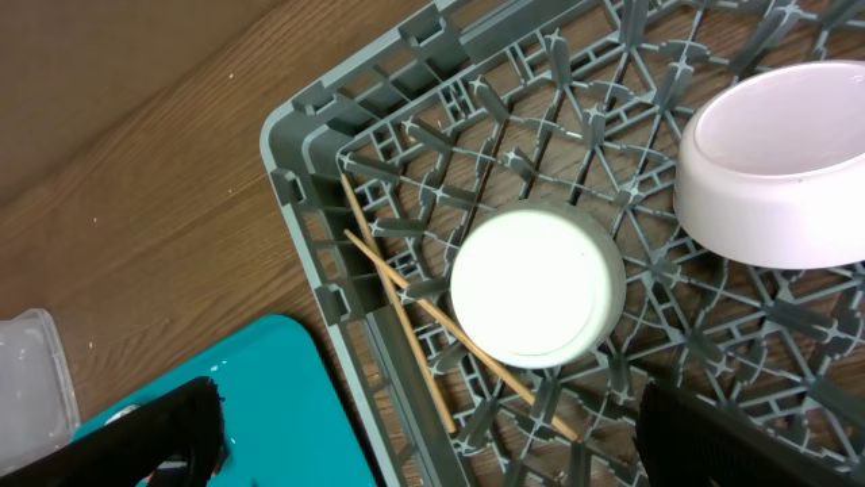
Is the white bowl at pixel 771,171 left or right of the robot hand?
right
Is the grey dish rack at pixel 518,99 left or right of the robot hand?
right
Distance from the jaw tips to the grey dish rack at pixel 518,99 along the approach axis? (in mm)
About 303 mm along the axis.
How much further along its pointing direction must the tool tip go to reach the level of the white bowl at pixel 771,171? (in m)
About 0.132 m, forward only.
